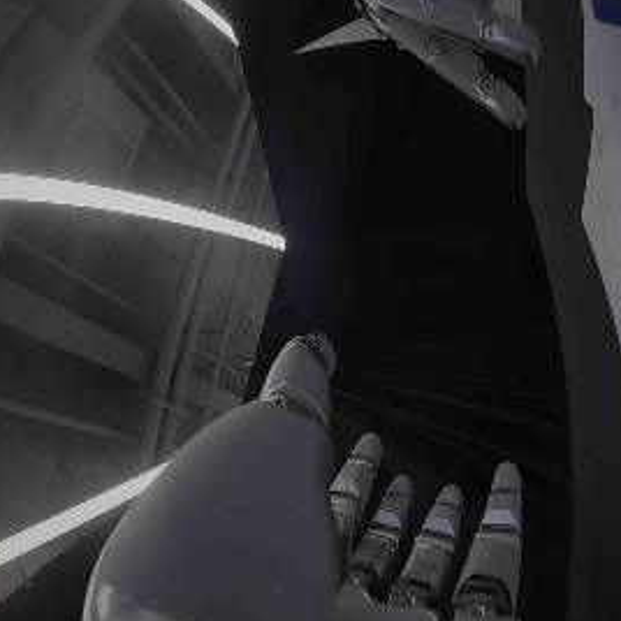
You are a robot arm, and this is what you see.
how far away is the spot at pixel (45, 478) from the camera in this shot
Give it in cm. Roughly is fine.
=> Close to 164 centimetres.
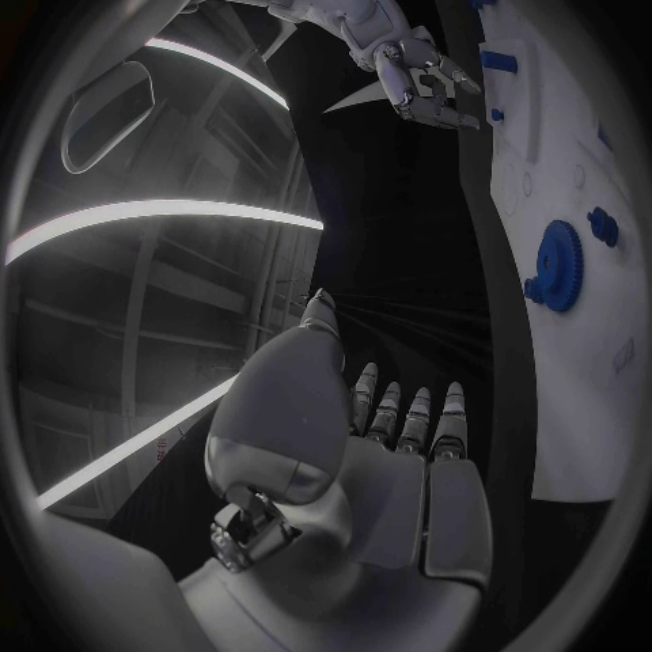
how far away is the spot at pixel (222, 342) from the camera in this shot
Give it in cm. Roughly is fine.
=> Close to 218 centimetres.
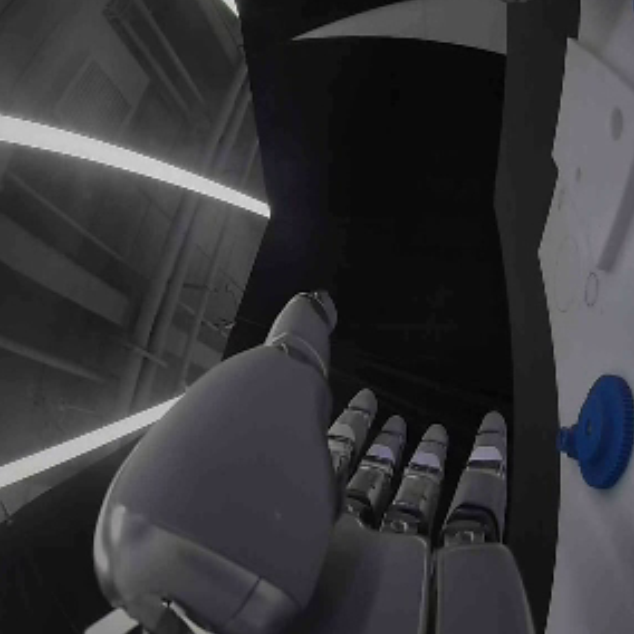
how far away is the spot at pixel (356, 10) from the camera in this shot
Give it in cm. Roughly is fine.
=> Close to 94 centimetres.
